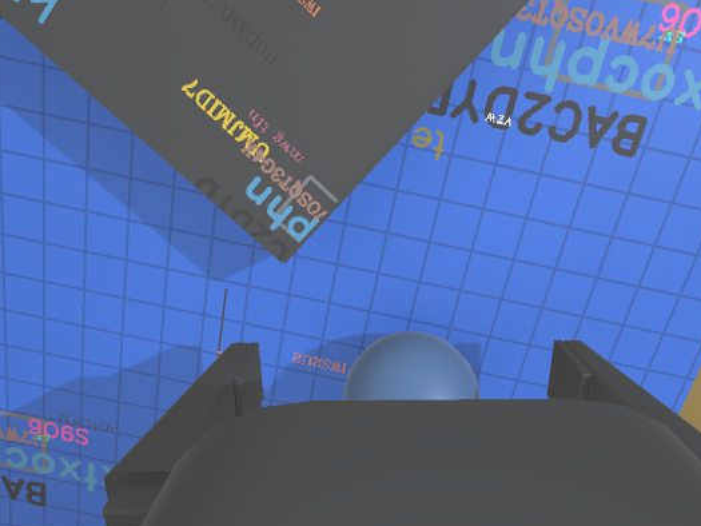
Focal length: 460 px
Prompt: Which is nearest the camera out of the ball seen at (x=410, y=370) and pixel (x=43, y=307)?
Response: Of the ball seen at (x=410, y=370) and pixel (x=43, y=307), nearest the camera position is the ball seen at (x=410, y=370).

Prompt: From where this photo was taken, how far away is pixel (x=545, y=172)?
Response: Pixel (x=545, y=172) has a depth from the camera of 13.1 cm.

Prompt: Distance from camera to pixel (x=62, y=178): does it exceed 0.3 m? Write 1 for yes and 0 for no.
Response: 0

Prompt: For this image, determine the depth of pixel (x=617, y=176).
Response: In camera coordinates, pixel (x=617, y=176) has a depth of 13.0 cm.

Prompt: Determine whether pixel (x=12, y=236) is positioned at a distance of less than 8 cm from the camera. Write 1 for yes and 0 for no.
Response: 0

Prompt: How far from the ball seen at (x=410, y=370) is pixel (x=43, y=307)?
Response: The estimated distance from the ball seen at (x=410, y=370) to pixel (x=43, y=307) is 12.5 cm.

